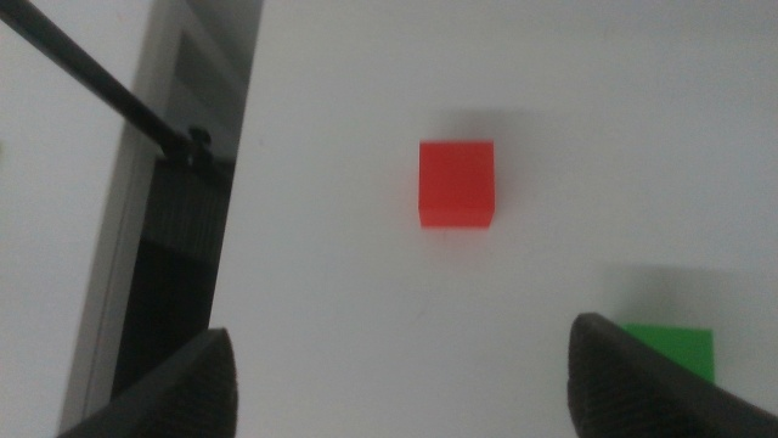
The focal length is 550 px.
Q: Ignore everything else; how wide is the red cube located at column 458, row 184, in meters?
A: Best guess: 0.049 m.
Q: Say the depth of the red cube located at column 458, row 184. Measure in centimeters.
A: About 35.4 cm.
